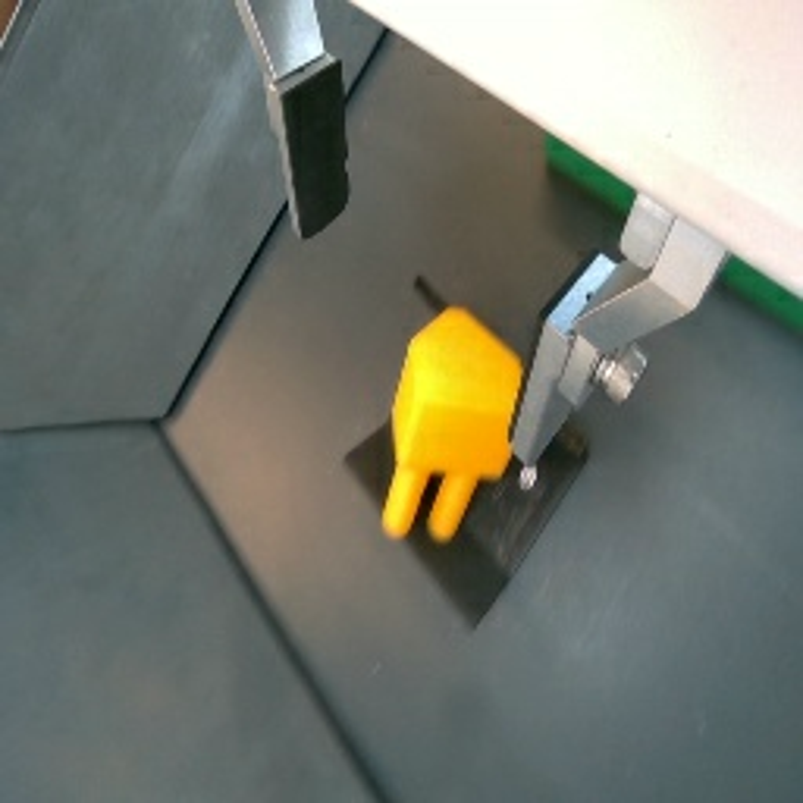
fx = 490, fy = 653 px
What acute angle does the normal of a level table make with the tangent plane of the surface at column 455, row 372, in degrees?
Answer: 39 degrees
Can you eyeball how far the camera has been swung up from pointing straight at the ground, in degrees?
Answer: 22 degrees
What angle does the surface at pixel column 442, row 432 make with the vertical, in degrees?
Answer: 34 degrees
